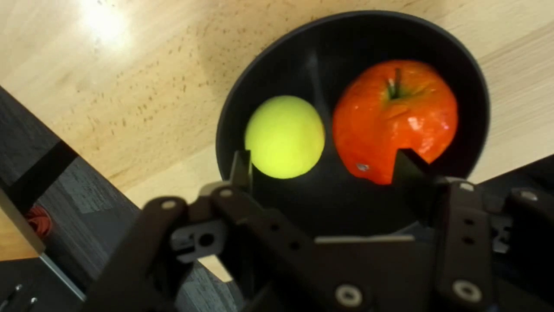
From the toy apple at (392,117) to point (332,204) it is 116 millimeters.
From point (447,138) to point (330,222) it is 114 millimeters.
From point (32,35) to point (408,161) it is 261 millimeters.
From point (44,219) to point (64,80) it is 1590 millimeters.
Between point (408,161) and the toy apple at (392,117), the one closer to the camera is point (408,161).
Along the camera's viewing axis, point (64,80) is 243 millimeters out.
